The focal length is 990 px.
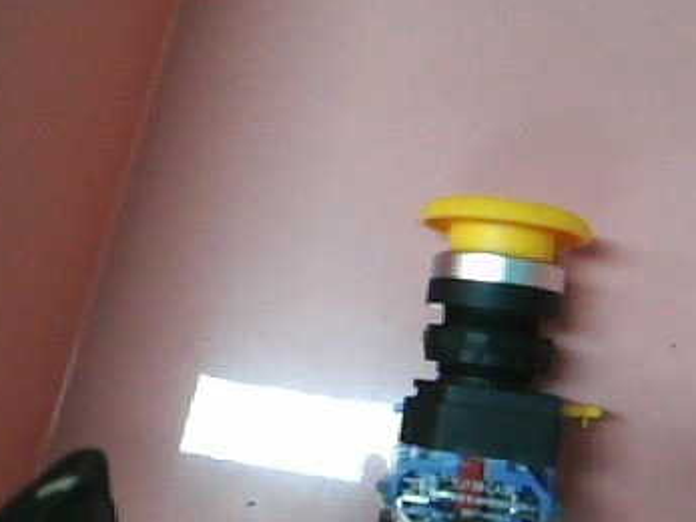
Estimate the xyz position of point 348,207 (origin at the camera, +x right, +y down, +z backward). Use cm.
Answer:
(0.0, -1.3, -23.8)

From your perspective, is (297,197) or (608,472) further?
(297,197)

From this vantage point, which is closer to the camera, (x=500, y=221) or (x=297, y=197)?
(x=500, y=221)

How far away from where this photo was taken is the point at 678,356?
0.724ft

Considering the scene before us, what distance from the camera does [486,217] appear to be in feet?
0.669

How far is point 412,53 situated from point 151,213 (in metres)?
0.075

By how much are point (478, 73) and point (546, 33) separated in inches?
0.78

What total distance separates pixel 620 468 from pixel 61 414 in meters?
0.129

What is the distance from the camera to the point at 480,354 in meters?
0.200

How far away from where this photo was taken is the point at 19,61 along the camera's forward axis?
7.75 inches

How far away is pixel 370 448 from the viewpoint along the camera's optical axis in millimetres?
226

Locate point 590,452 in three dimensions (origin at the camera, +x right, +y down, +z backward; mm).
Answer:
(54, 43, -219)

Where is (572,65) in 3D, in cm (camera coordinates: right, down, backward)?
(5.5, -4.8, -23.8)

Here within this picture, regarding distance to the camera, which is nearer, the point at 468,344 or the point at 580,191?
the point at 468,344

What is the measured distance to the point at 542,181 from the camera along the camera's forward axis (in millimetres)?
234

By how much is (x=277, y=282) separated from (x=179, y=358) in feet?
0.095

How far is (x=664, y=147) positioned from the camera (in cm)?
23.1

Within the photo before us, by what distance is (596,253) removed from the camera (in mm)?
228

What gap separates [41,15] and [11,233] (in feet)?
0.145

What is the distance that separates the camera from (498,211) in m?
0.204

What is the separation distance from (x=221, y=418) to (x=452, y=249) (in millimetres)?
68
